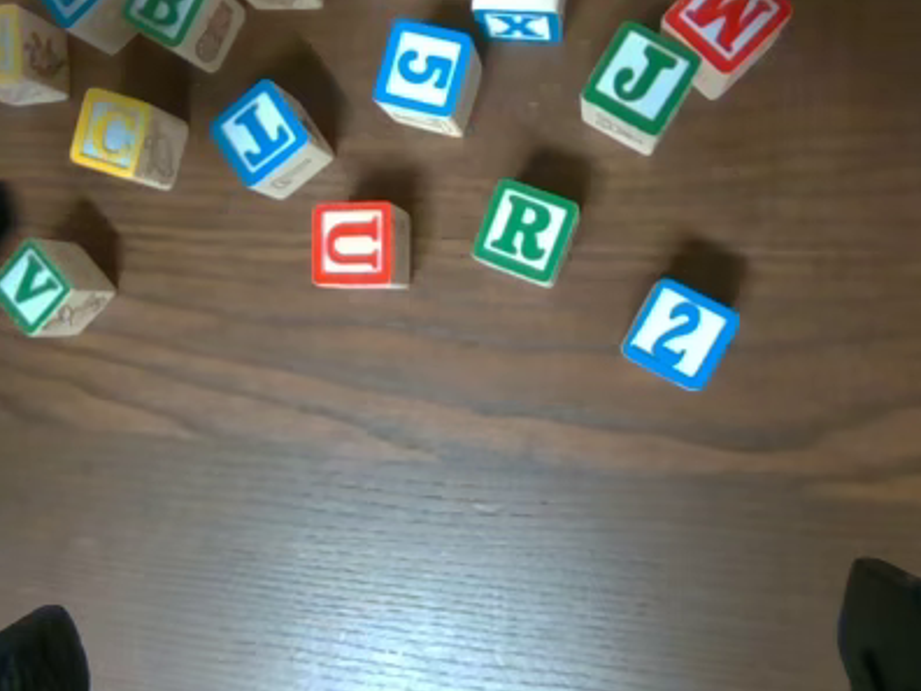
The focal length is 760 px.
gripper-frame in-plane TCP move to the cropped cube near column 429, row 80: left 0 cm, up 5 cm
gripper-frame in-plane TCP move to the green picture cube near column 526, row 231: right 3 cm, up 1 cm
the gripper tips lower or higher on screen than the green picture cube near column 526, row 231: lower
